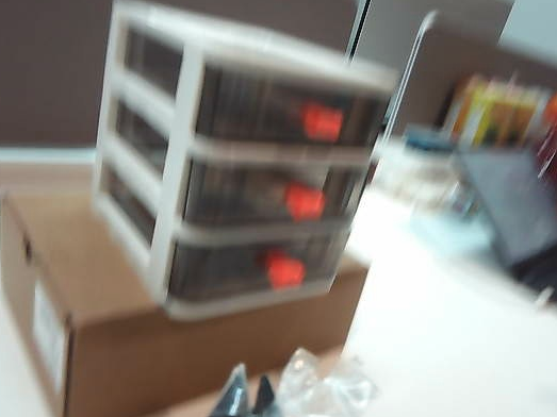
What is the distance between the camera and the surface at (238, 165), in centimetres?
Around 27.3 centimetres.
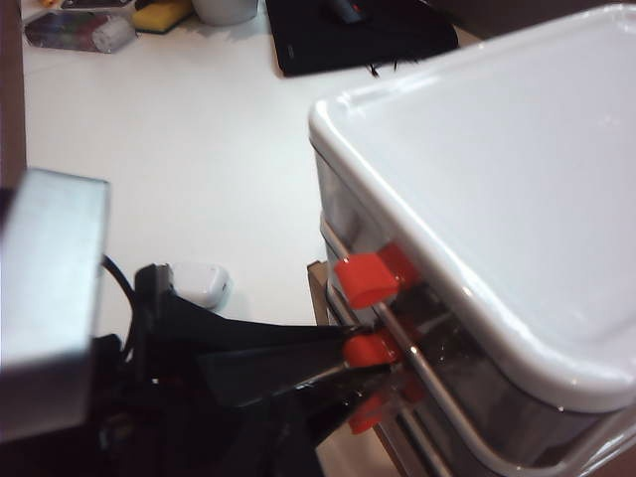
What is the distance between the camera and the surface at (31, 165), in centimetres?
Around 59.5 centimetres.
